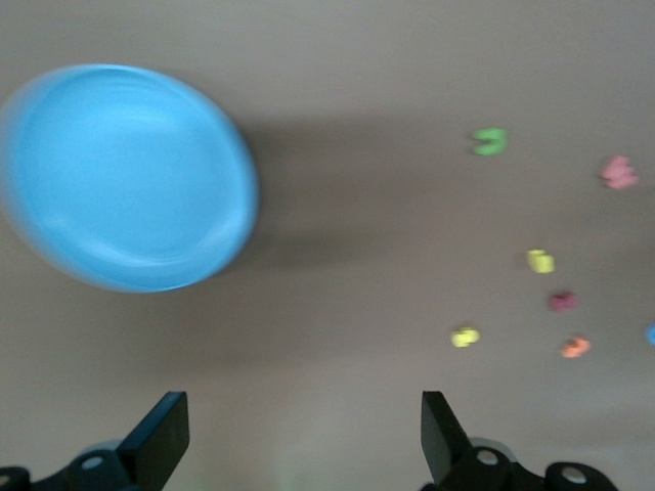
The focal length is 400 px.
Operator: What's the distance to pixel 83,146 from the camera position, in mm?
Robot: 334
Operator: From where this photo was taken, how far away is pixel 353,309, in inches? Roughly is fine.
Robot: 17
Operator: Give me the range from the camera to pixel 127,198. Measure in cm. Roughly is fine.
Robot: 36
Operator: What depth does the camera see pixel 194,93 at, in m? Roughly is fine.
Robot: 0.33
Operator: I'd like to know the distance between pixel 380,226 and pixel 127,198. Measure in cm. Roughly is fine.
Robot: 24
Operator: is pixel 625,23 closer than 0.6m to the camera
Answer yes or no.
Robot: yes
